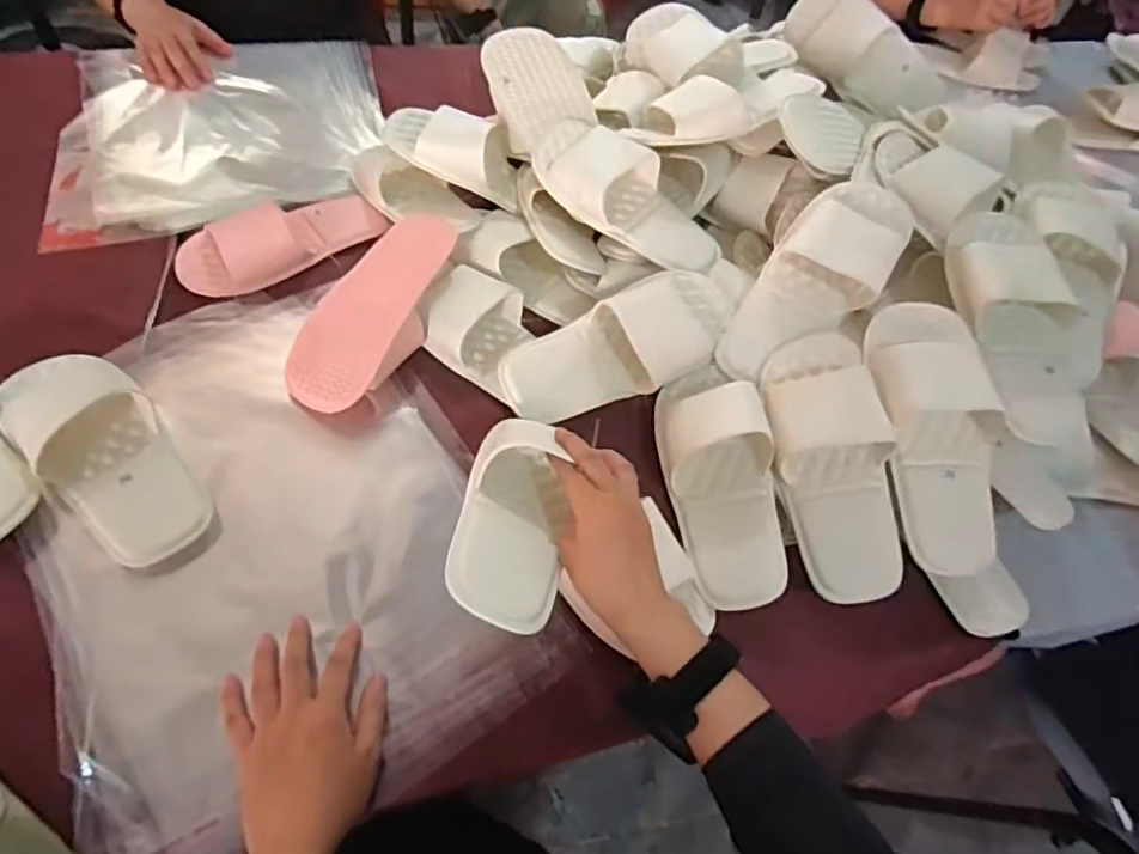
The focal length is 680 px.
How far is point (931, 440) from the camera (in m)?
0.57
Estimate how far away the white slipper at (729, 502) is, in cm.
60.3
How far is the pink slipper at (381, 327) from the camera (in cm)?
67.7
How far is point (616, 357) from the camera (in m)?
0.62
